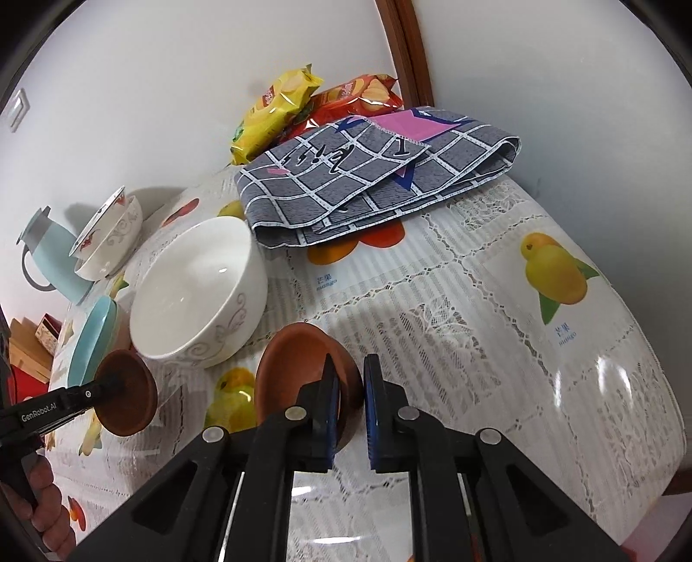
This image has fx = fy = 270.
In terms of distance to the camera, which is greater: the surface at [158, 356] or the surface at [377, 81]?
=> The surface at [377, 81].
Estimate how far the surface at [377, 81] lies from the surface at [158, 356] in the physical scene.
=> Around 0.398 m.
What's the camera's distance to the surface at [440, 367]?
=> Around 0.140 m.
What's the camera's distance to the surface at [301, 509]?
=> Around 0.111 m.
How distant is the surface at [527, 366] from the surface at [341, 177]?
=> Around 0.212 m.
